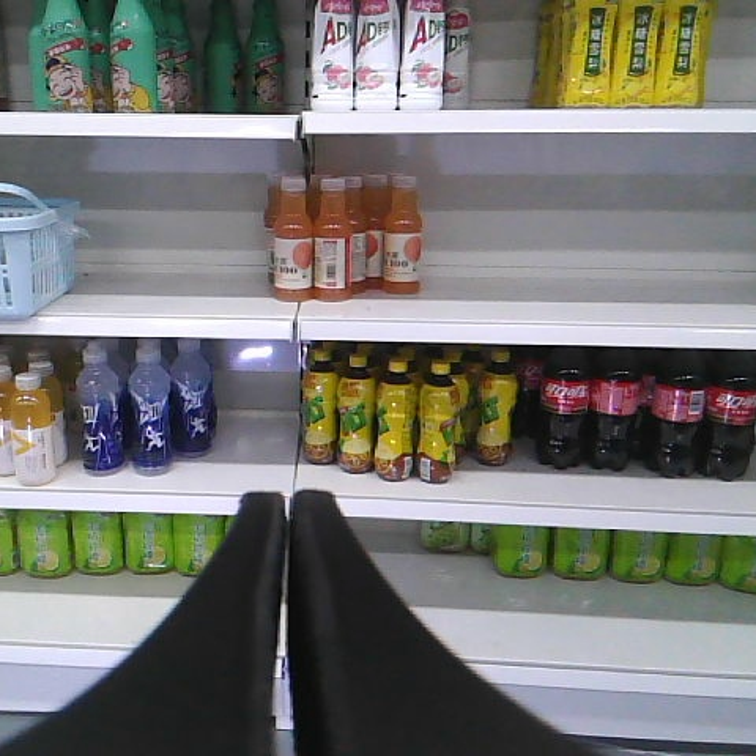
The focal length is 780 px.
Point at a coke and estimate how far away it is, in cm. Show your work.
Pixel: (567, 370)
Endpoints: (541, 405), (586, 409)
Apparent span = sqrt((586 - 541)**2 + (409 - 405)**2) = 45 px
Physical span ~ 7.3 cm
Distance = focal length * physical span / apparent span = 780 * 7.3 / 45 = 126.5 cm
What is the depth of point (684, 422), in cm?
128.3
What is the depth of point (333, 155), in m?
1.437
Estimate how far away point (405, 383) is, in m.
1.259
